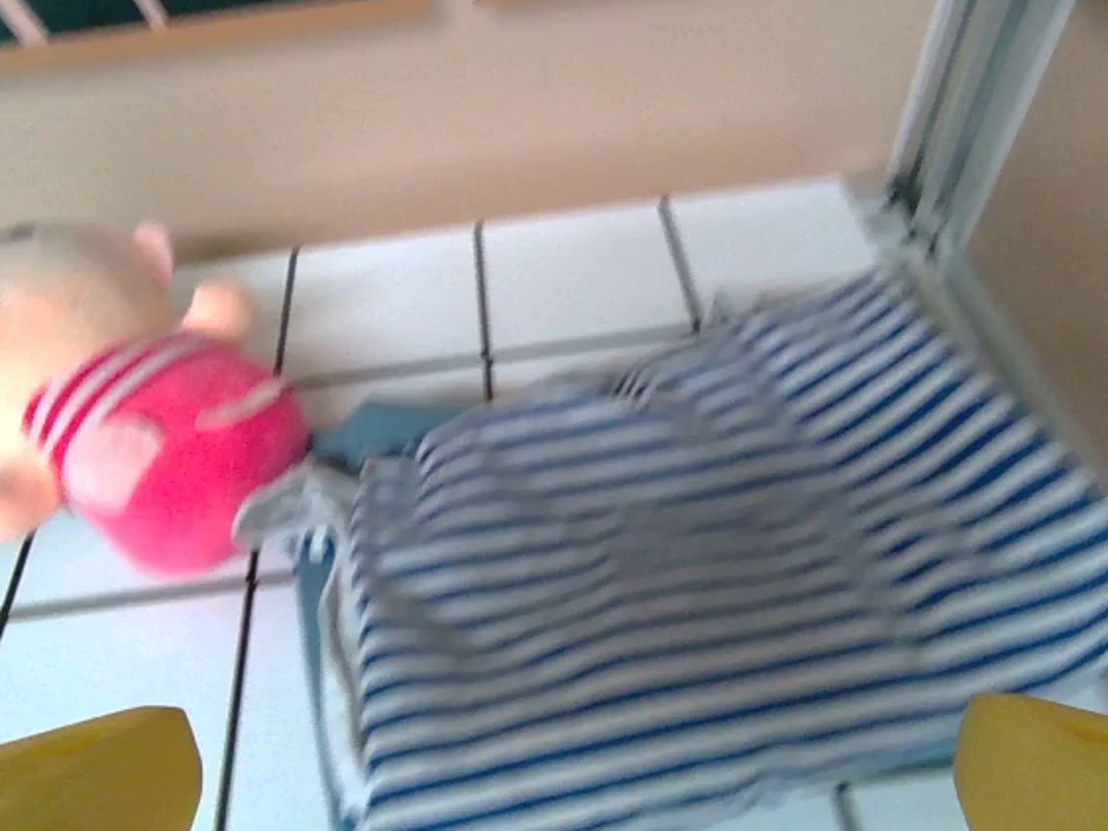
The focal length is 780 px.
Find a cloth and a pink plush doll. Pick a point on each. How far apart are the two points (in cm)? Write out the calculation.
Cloth: pixel (698, 586), depth ≈ 22.6 cm
Pink plush doll: pixel (116, 409), depth ≈ 26.5 cm
Difference in the image plane ≈ 20.0 cm
Depth difference = 26.5 − 22.6 = 3.9 cm
Distance = √(difference in the image plane² + depth difference²) = √(20.0² + 3.9²) = 20.4 cm
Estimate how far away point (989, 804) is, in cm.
8.6
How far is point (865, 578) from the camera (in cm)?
22.1
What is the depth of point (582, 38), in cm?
36.2
